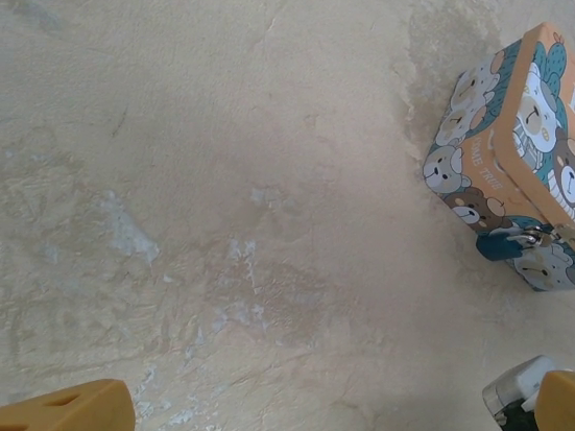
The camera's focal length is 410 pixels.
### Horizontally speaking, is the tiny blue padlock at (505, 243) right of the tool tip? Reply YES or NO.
YES

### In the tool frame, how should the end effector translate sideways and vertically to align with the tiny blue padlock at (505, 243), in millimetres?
right 131mm / down 60mm

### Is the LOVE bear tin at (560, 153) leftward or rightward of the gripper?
right

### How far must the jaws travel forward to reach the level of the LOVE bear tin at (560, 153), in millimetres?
194mm

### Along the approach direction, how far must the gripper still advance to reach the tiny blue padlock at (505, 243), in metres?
0.20m

